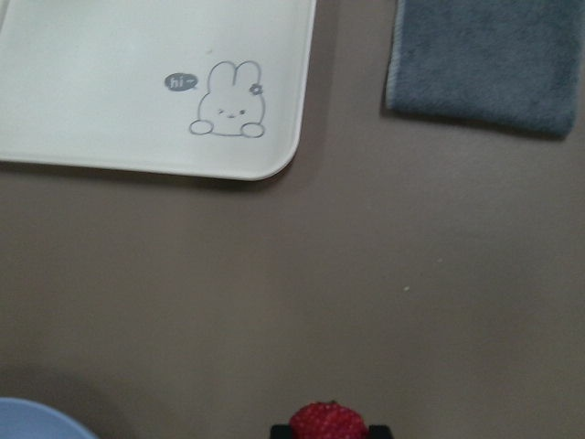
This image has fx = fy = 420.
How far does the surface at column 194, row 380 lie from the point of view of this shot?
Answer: The camera is 11.4 in from the surface at column 194, row 380.
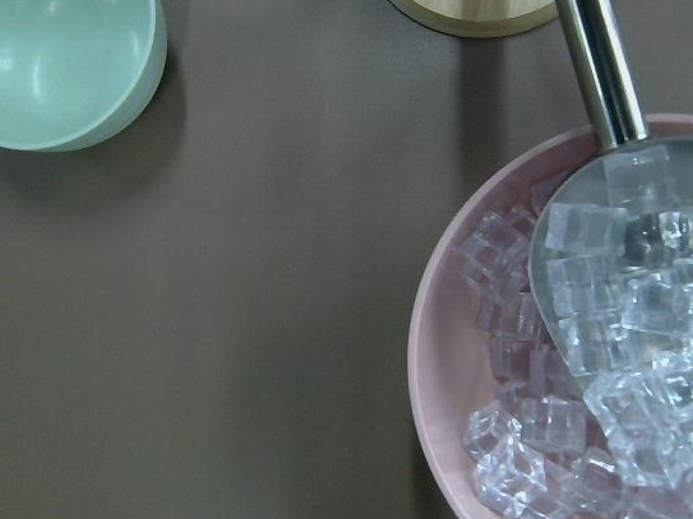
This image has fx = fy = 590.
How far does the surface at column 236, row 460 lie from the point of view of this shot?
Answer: The camera is 13.6 in from the surface at column 236, row 460.
